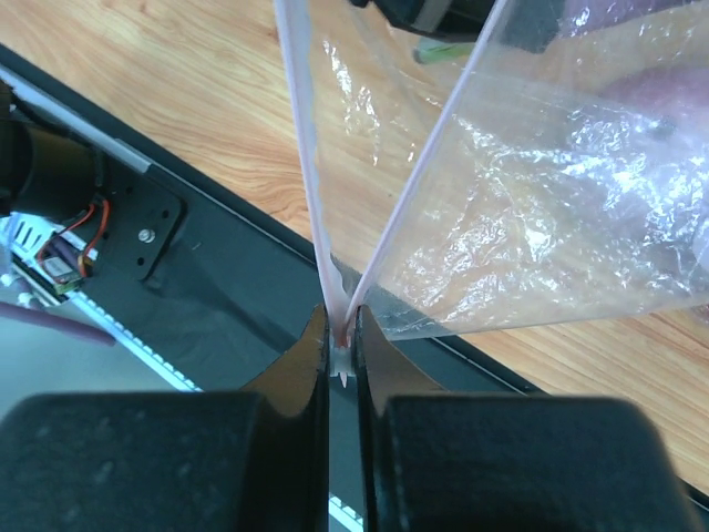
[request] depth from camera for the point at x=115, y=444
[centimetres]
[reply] That's 3.1 cm.
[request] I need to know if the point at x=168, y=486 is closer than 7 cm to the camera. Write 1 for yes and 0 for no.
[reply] 1
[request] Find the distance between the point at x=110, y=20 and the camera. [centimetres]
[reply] Its depth is about 35.9 cm.
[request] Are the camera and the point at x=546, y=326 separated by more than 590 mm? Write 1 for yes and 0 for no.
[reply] 0
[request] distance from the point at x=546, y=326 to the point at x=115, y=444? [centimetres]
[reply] Straight line: 25.3 cm.
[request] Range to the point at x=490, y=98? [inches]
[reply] Roughly 10.0 in.
